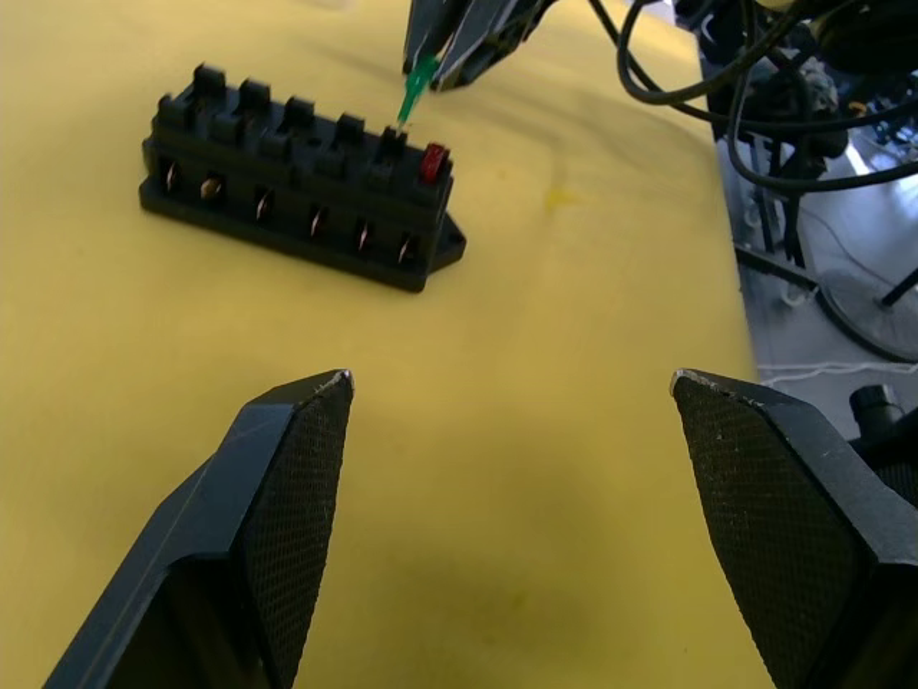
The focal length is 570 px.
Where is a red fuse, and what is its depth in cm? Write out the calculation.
Location: (435, 157)
Edges: (423, 182), (440, 145)
Span in pixels = √((440 − 423)² + (182 − 145)²) = 41 px
Physical span ≈ 1.3 cm
Distance from the camera = focal length × physical span / span in pixels = 570 × 1.3 / 41 = 18.1 cm
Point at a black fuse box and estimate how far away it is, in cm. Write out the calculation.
Location: (253, 168)
Edges: (152, 130), (454, 223)
Span in pixels = √((454 − 152)² + (223 − 130)²) = 316 px
Physical span ≈ 10.1 cm
Distance from the camera = focal length × physical span / span in pixels = 570 × 10.1 / 316 = 18.2 cm
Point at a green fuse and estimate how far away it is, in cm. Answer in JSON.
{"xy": [419, 79], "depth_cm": 15.3}
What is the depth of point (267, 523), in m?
0.065
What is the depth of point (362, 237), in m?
0.184
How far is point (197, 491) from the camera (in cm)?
6.4
